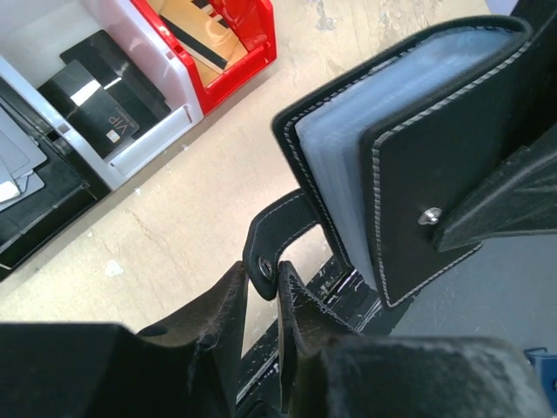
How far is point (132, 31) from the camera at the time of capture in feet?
1.01

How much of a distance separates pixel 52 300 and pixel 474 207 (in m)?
0.37

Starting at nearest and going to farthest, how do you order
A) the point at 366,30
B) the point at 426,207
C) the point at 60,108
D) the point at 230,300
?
the point at 230,300 < the point at 426,207 < the point at 60,108 < the point at 366,30

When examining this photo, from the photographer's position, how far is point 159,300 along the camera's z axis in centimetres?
36.9

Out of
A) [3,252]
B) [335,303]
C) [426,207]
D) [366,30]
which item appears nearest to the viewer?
[426,207]

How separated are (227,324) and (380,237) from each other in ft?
0.20

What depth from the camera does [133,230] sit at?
36.0 cm

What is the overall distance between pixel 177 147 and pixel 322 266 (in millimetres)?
240

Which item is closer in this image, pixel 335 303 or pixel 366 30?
pixel 335 303

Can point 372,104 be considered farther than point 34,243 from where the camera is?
No

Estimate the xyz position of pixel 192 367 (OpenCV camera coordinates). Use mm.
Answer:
(-13, 23, 49)

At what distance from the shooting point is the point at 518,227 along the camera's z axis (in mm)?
144

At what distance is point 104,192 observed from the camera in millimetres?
317

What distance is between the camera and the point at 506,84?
9.7 centimetres

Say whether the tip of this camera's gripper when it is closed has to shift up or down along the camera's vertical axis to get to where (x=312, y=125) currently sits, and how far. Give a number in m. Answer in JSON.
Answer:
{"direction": "up", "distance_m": 0.052}

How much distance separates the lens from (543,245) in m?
0.67

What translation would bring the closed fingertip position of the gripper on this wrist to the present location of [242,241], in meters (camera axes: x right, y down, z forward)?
(-0.041, 0.011, 0.264)

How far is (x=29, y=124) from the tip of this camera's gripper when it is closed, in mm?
239

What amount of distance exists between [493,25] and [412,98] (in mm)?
39

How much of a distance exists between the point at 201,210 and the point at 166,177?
53mm

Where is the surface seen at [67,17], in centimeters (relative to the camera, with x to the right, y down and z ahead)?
(-21.6, -19.4, 33.5)

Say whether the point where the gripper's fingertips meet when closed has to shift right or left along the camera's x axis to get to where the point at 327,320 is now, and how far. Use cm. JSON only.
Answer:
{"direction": "right", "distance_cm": 1.9}

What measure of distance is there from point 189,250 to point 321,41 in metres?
0.34

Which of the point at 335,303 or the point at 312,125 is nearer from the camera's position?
the point at 312,125

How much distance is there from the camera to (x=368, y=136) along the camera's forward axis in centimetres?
8.7

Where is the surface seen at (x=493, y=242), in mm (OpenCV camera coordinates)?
(380, 55, 604)

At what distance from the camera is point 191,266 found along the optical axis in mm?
385
